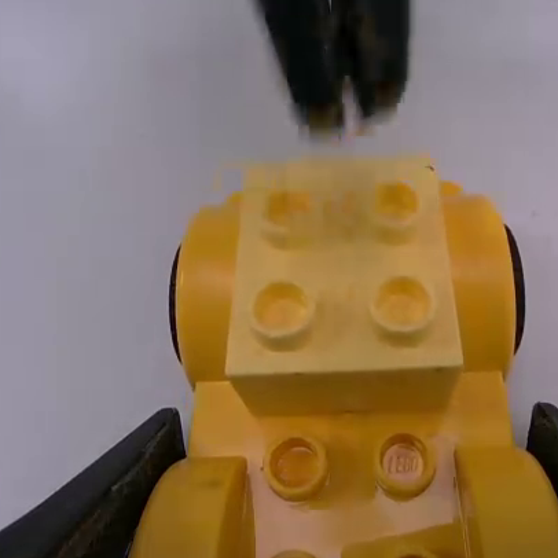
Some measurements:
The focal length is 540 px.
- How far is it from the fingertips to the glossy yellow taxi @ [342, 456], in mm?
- 15 mm
